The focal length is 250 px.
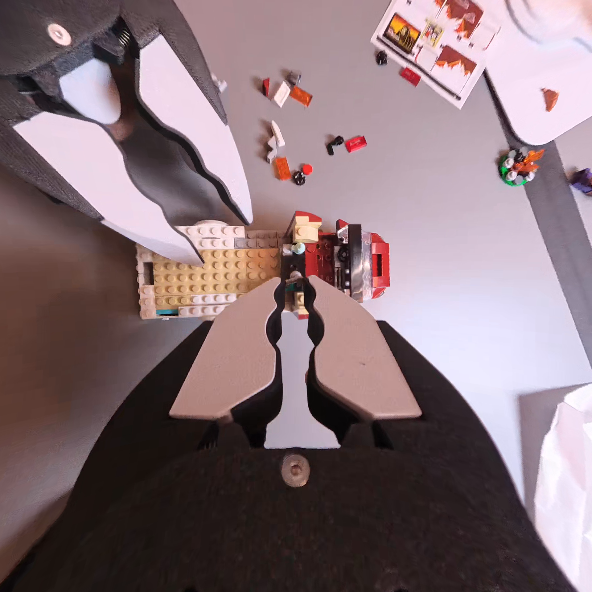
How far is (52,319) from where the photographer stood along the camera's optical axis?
18.5 centimetres

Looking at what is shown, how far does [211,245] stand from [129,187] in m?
0.064

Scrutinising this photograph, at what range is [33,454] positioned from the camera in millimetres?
187

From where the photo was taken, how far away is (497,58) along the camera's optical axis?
0.715 ft

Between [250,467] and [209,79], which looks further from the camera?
[209,79]

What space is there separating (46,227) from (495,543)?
0.894 feet

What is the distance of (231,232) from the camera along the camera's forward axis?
0.582 ft

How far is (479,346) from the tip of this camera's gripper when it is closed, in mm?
204

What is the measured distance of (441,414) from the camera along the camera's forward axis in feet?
0.209

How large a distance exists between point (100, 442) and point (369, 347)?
3.01 inches

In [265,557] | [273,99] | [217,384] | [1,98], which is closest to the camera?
[265,557]

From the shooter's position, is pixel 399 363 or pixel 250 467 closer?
pixel 250 467

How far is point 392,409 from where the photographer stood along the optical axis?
0.065 meters

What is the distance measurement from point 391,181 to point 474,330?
158 millimetres

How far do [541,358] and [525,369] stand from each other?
21 millimetres

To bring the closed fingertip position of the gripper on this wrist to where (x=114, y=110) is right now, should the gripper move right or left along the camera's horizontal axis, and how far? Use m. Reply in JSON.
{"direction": "left", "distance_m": 0.095}

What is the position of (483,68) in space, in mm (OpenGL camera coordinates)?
(163, 199, -217)

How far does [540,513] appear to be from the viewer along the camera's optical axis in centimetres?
24.1

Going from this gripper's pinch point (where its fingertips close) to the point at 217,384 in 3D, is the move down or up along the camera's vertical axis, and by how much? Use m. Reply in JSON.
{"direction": "down", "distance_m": 0.034}

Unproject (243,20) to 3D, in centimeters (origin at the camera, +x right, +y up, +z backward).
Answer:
(-4.1, 21.5, -19.4)

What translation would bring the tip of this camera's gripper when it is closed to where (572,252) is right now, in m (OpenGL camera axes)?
(0.272, 0.035, -0.099)

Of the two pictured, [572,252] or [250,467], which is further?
[572,252]

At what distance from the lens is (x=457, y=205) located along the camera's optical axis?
225mm

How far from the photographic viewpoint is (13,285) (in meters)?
0.180

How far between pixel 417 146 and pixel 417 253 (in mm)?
93

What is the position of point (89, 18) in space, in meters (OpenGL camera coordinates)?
(-0.079, 0.106, -0.095)

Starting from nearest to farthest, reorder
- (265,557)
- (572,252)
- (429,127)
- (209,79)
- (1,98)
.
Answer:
(265,557) < (1,98) < (209,79) < (429,127) < (572,252)
